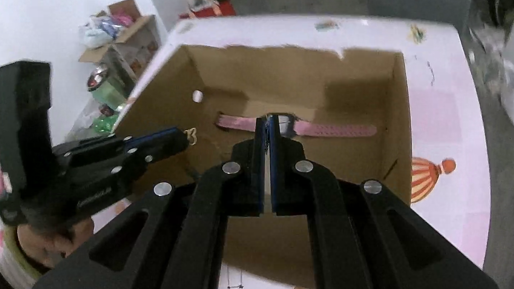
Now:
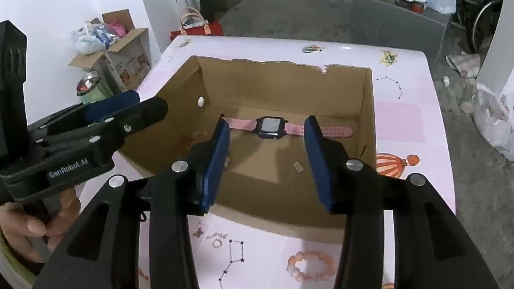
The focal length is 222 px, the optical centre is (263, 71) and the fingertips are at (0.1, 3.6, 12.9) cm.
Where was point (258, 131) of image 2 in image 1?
[262, 133]
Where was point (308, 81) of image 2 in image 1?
[321, 68]
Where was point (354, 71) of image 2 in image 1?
[379, 56]
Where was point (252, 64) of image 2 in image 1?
[251, 51]
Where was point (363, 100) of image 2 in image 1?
[393, 91]
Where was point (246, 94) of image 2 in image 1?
[249, 86]
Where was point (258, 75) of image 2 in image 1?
[260, 63]
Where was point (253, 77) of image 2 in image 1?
[254, 66]
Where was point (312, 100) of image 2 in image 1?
[328, 90]
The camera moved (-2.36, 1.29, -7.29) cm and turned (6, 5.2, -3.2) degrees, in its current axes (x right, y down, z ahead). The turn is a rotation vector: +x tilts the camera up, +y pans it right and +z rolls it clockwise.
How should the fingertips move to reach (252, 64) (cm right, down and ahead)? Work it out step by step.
In image 1: (251, 51)
Lens distortion: small
Corrected for the turn = (251, 51) rotated by (-6, -5.2, 3.2) degrees = (231, 73)
Disparity in x = 231 − 252 = -21 px
Pixels from centre = 231 − 263 = -32 px
Depth = (focal length × move right − pixels from centre × move ahead) ÷ disparity = (222 × (-2.36) − (-32) × (-7.29)) ÷ (-21) = (-523.92 − 233.28) ÷ (-21) = -757.2 ÷ (-21) = 36.1 cm
Right of the camera = (x − centre x) × depth ÷ focal length = (252 − 263) × 36.1 ÷ 222 = -1.8 cm
Down from the camera = (y − centre y) × depth ÷ focal length = (64 − 71) × 36.1 ÷ 222 = -1.1 cm
Offset = (right, down, depth) − fingertips = (-1.8, -1.1, 36.1) − (0.1, 3.6, 12.9) = (-1.9, -4.7, 23.2) cm
Would closing now pinch that exact spot? no
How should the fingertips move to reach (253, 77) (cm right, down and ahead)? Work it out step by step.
In image 1: (254, 66)
Lens distortion: small
Corrected for the turn = (254, 66) rotated by (-6, -5.2, 3.2) degrees = (233, 88)
Disparity in x = 233 − 253 = -20 px
Pixels from centre = 233 − 263 = -30 px
Depth = (focal length × move right − pixels from centre × move ahead) ÷ disparity = (222 × (-2.36) − (-30) × (-7.29)) ÷ (-20) = (-523.92 − 218.7) ÷ (-20) = -742.62 ÷ (-20) = 37.1 cm
Right of the camera = (x − centre x) × depth ÷ focal length = (253 − 263) × 37.1 ÷ 222 = -1.7 cm
Down from the camera = (y − centre y) × depth ÷ focal length = (77 − 71) × 37.1 ÷ 222 = 1.0 cm
Offset = (right, down, depth) − fingertips = (-1.7, 1.0, 37.1) − (0.1, 3.6, 12.9) = (-1.8, -2.6, 24.2) cm
Would closing now pinch that exact spot? no
